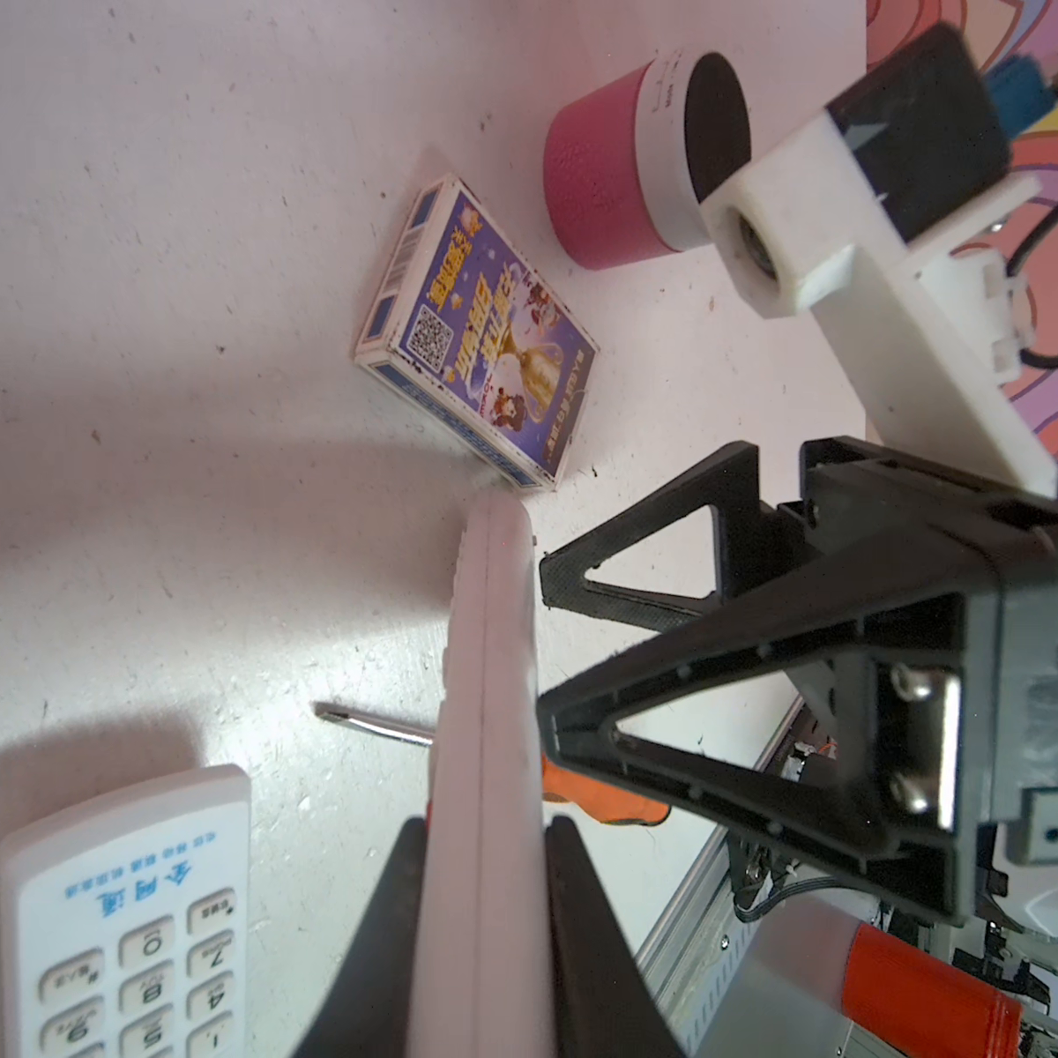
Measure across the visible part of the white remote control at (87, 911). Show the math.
True span ≈ 5.1 cm
Opposite edges: (0, 911), (246, 911)
Apparent span = 246 − 0 = 246 px
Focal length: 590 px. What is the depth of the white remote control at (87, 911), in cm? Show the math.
Distance = focal length × true span / apparent span = 590 × 5.1 / 246 = 12.2 cm
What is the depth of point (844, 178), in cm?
11.8
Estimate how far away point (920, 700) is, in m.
0.11
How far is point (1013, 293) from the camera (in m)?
0.13
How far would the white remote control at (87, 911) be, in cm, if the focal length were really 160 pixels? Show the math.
Distance = focal length × true span / apparent span = 160 × 5.1 / 246 = 3.3 cm
